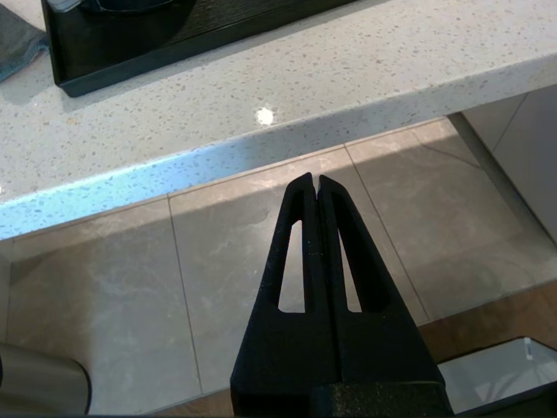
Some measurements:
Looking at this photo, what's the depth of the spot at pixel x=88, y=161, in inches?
12 inches.
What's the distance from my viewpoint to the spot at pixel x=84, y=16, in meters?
0.37 meters.
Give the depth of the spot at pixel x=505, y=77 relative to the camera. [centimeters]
32 centimeters.
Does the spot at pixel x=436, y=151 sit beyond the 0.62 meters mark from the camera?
Yes.
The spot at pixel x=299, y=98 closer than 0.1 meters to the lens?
No.
